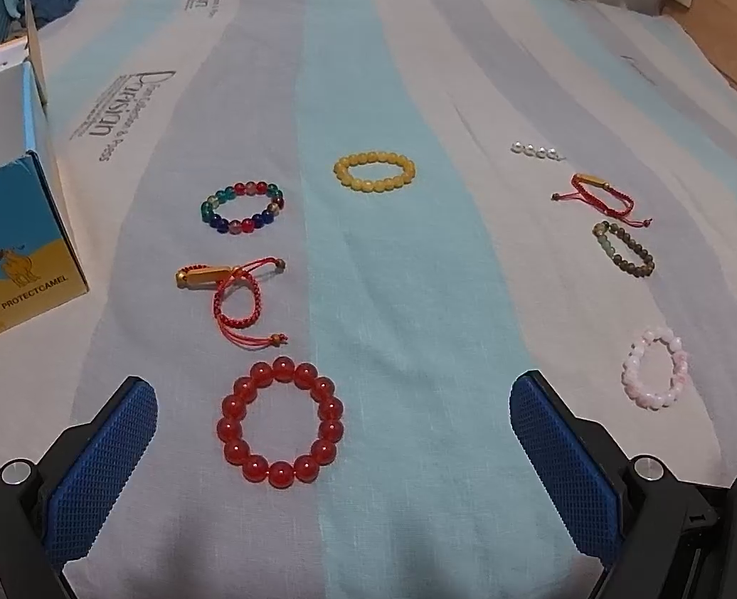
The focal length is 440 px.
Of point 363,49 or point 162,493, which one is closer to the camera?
point 162,493

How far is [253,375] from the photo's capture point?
0.243 m

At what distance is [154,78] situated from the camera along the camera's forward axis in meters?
0.502

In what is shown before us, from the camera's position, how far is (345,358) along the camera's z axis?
264 mm

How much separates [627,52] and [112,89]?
113.5 centimetres

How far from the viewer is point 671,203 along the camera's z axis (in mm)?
417

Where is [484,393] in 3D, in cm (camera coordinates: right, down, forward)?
(7.1, 5.8, 25.8)

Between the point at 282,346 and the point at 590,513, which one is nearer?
the point at 590,513

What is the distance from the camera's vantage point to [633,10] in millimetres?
1074

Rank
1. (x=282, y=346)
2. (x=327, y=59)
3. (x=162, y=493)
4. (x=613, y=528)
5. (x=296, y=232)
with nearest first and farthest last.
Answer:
(x=613, y=528) → (x=162, y=493) → (x=282, y=346) → (x=296, y=232) → (x=327, y=59)

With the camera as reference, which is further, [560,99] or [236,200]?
[560,99]

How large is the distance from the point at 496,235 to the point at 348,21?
60.3 centimetres

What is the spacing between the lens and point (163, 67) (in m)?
0.530

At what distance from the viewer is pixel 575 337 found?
289 mm

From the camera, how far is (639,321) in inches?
11.96

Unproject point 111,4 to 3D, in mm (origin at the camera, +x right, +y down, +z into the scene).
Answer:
(-607, -697, 733)

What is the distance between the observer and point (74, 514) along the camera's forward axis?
0.200 ft

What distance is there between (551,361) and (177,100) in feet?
1.593

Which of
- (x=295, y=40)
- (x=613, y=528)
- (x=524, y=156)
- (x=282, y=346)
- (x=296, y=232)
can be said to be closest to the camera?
(x=613, y=528)

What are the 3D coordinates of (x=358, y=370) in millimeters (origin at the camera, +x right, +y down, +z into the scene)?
(-5, 43, 260)

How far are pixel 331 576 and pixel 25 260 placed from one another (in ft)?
0.835

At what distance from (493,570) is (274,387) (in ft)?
0.528

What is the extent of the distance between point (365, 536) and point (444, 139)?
381 mm
